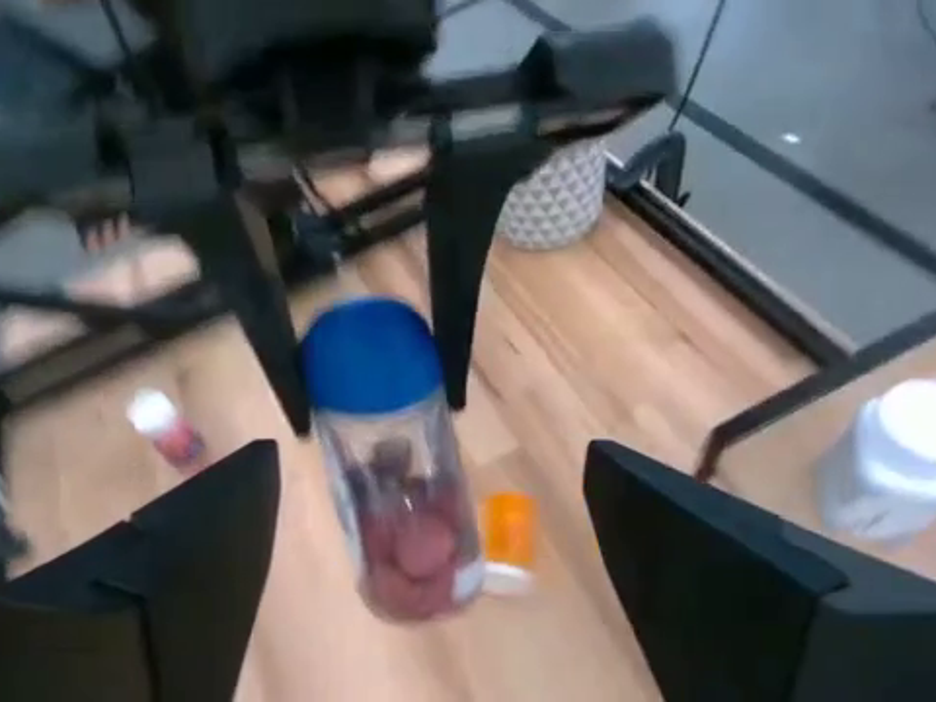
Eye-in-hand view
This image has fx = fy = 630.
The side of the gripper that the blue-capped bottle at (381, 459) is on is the left.
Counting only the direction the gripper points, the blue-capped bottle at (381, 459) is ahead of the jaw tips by 5 centimeters.
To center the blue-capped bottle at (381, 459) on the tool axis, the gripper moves 1 centimeter to the left and 3 centimeters down.
